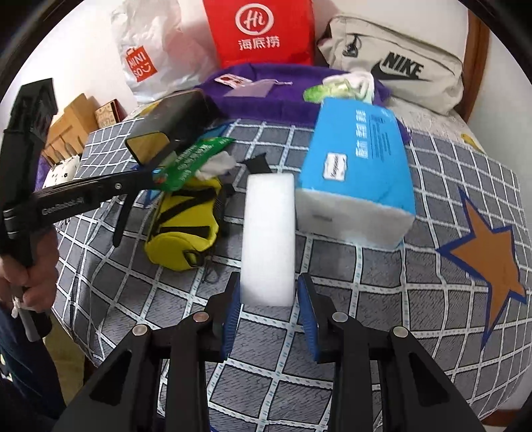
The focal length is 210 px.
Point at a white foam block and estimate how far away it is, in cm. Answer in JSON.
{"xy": [268, 239], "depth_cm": 11.2}
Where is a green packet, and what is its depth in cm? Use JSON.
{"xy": [174, 176], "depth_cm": 18.3}
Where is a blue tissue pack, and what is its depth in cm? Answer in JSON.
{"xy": [353, 191], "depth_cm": 12.3}
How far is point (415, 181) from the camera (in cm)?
18.9
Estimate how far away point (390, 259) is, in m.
0.148
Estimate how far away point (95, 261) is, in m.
0.174
